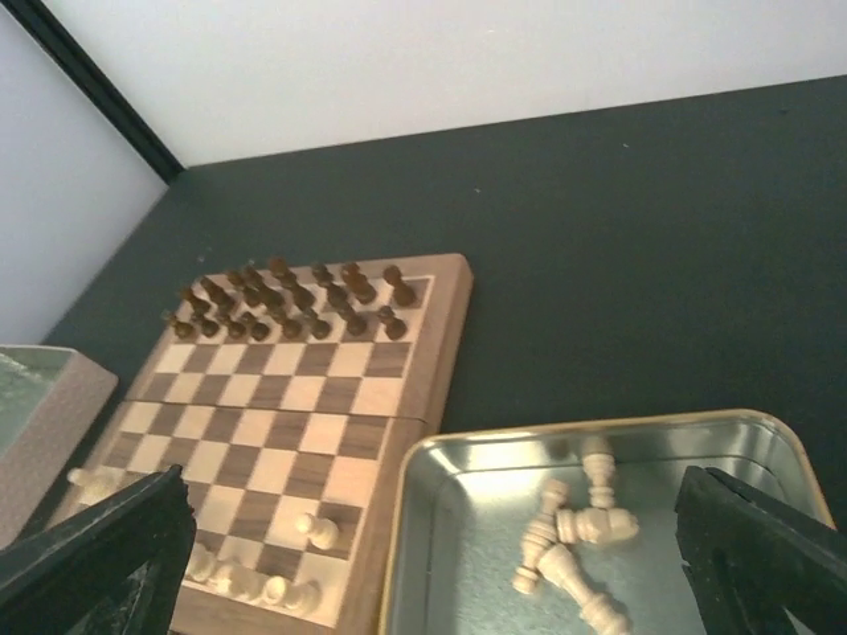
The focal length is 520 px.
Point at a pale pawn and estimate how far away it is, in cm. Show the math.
Position in the image: (592, 525)
Edge pixels: (557, 526), (638, 526)
Span in pixels = 638 - 557 = 81 px
Physical span ≈ 3.9 cm
Depth = focal length × physical span / span in pixels = 520 × 3.9 / 81 = 25.0 cm
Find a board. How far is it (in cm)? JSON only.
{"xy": [283, 429], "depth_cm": 36.0}
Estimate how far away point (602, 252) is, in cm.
38.4
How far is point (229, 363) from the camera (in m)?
0.425
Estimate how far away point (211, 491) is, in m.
0.351
